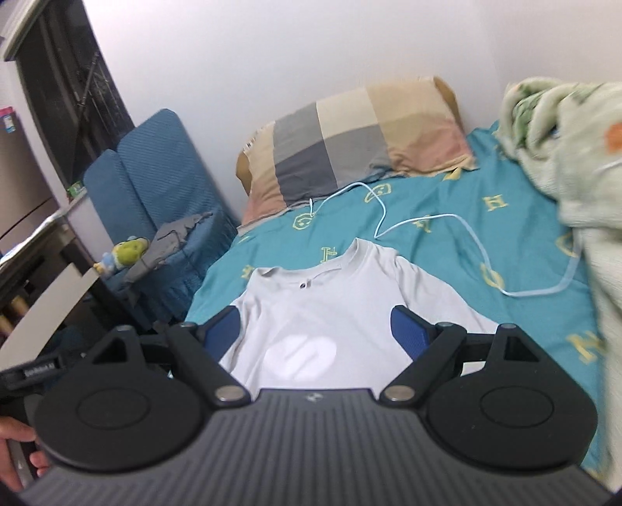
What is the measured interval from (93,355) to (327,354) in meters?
0.32

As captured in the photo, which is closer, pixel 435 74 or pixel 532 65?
pixel 532 65

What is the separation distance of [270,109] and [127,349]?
1129 mm

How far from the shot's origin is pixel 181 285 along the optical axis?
3.177 feet

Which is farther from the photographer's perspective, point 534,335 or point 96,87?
point 96,87

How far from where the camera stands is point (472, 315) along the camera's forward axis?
11.97 inches

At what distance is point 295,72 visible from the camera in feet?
3.16

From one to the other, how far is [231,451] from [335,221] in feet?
2.07

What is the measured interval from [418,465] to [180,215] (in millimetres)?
1358

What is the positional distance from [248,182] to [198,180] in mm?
314

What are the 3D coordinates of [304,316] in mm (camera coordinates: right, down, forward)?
(-18, 115, 434)

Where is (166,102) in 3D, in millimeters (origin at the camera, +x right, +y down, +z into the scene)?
(-657, -609, 1046)

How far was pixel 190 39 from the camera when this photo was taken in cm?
89.2

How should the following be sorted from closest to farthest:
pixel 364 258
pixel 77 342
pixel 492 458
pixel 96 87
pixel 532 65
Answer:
pixel 492 458
pixel 364 258
pixel 532 65
pixel 77 342
pixel 96 87

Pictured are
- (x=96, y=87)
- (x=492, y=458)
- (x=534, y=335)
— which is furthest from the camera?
(x=96, y=87)

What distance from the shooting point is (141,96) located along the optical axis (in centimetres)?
102.7

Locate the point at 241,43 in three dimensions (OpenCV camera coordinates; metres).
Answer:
(-0.289, -0.768, 0.907)

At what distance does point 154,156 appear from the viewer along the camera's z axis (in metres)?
1.11

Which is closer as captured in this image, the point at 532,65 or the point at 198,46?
the point at 532,65

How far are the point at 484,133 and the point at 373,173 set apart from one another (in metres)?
0.38

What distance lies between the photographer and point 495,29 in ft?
2.30

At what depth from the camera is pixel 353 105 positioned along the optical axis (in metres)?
0.83

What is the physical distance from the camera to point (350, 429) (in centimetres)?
4.5
